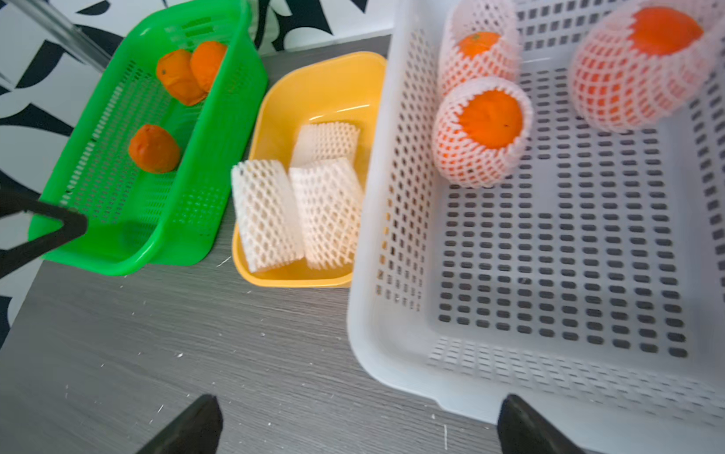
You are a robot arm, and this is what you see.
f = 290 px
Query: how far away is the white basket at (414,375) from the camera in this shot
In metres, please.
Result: 0.166 m
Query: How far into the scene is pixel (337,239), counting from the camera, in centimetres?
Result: 27.0 cm
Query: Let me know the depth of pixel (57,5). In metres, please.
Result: 0.549 m
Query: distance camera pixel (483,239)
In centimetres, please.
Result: 27.2 cm
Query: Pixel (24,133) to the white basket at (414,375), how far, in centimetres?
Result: 80.7 cm
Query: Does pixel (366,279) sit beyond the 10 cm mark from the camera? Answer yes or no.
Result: Yes
